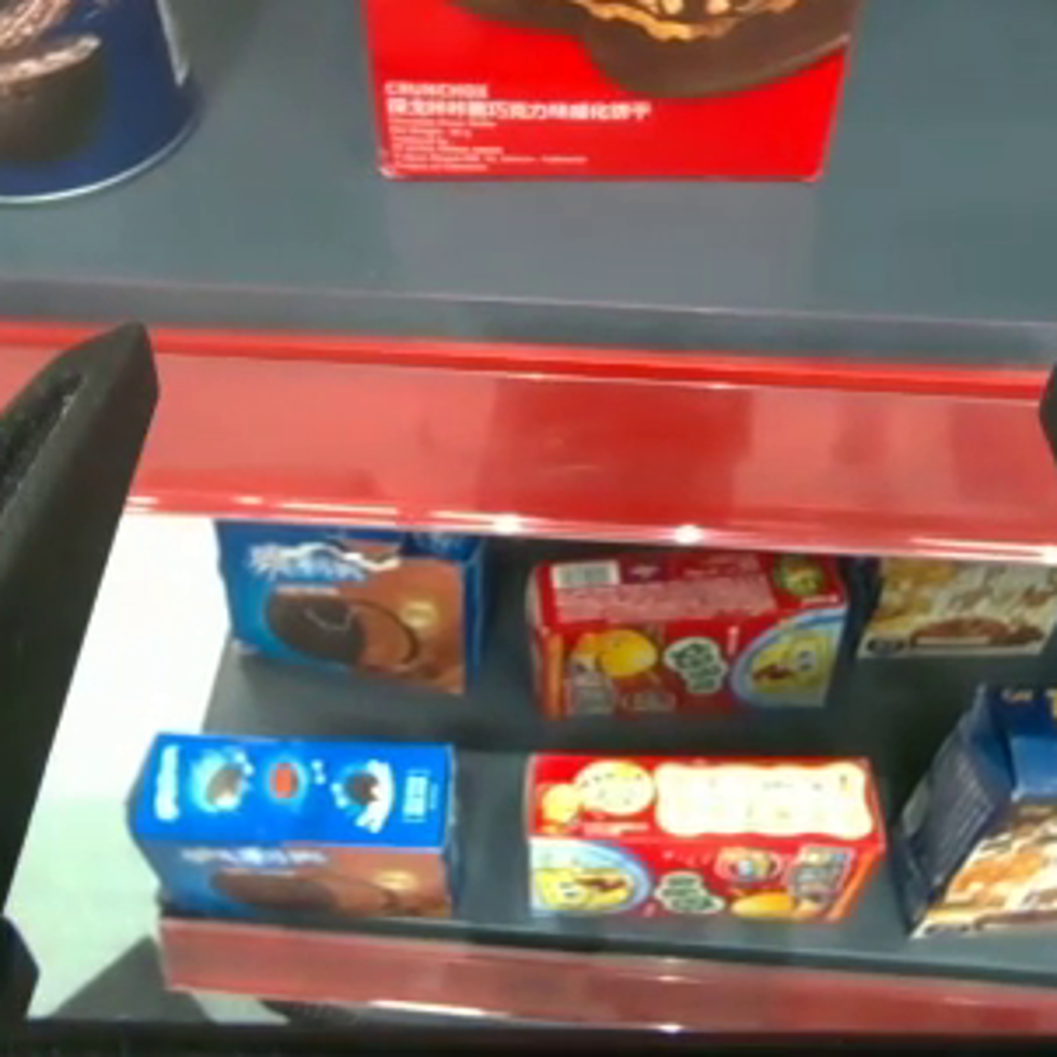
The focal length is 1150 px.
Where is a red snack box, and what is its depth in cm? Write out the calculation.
Pixel: (673, 834)
Edge pixels: (529, 833), (882, 842)
Span in the image = √((882 − 529)² + (842 − 833)²) = 353 px
Real span ≈ 14.7 cm
Depth = focal length × real span ÷ span in the image = 1150 × 14.7 ÷ 353 = 47.9 cm
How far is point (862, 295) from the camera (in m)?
0.225
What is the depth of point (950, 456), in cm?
22.4
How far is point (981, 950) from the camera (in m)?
0.498
